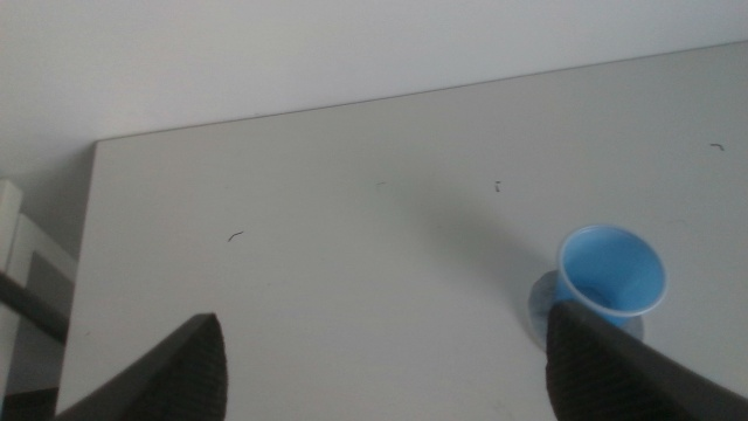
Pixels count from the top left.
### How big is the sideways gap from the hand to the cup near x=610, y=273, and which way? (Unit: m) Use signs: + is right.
0.175

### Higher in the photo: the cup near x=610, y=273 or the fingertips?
the cup near x=610, y=273

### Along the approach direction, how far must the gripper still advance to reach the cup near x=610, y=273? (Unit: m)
0.254

